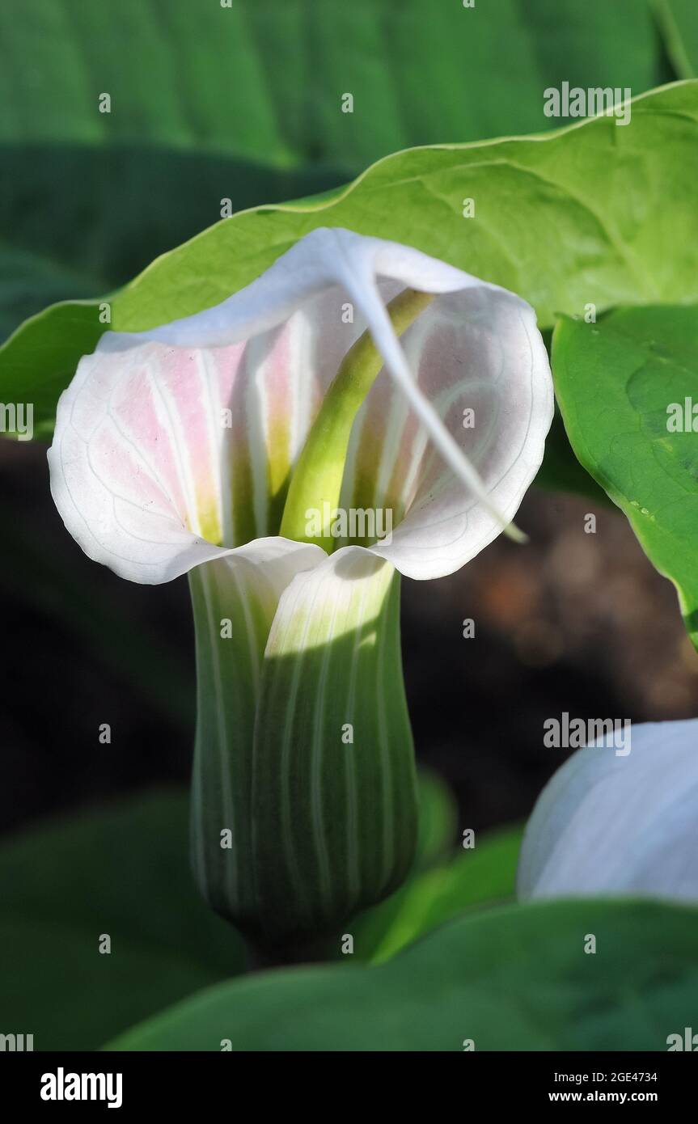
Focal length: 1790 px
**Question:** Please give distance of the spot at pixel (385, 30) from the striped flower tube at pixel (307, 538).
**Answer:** ~4.4 inches

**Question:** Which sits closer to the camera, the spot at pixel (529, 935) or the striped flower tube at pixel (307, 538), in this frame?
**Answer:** the spot at pixel (529, 935)

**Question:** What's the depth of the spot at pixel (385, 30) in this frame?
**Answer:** ~13.0 inches

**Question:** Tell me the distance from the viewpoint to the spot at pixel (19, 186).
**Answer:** ~13.1 inches

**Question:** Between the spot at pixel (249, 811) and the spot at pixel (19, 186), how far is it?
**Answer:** ~5.3 inches

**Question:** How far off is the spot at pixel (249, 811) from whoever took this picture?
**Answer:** ~10.5 inches

